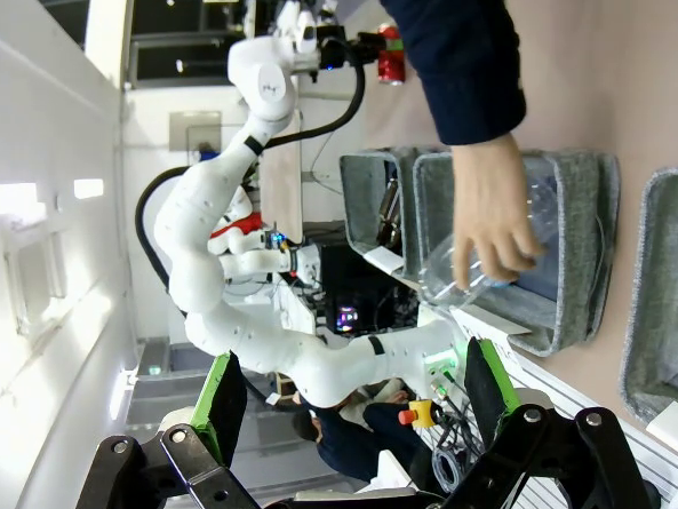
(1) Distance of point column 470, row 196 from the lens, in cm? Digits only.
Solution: 36.6
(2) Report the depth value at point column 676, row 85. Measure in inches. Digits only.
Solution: 11.1
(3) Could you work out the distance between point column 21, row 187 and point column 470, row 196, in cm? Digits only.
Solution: 284.2
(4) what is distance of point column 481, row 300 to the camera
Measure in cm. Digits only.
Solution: 60.6
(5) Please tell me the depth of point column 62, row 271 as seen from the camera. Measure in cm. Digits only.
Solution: 283.9
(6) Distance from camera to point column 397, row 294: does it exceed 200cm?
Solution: Yes.
